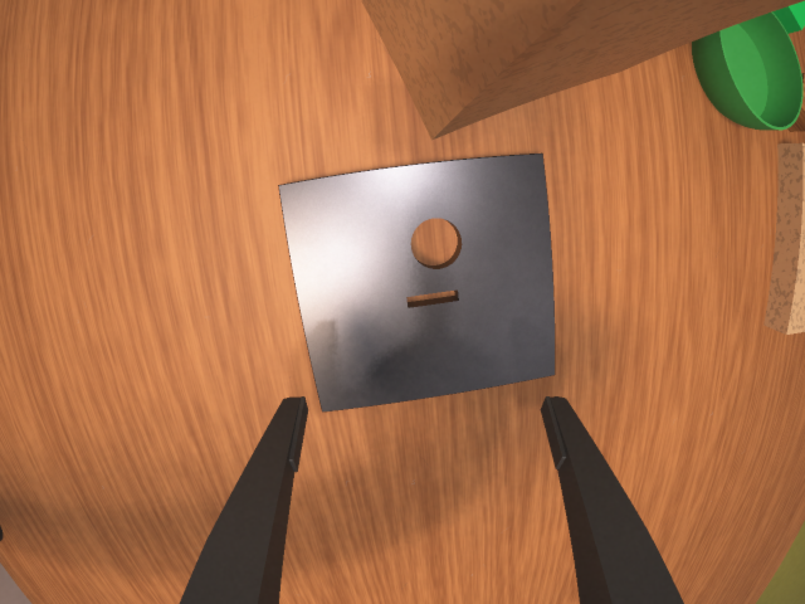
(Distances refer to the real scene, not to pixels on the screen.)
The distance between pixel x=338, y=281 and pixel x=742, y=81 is 295mm.
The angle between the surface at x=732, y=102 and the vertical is 5°.
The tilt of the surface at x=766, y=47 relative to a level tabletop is 75°.
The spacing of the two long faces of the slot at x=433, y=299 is 6mm.
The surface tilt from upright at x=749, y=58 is 90°.
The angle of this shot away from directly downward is 15°.
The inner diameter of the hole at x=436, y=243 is 25mm.
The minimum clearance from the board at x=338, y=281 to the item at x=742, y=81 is 130mm.
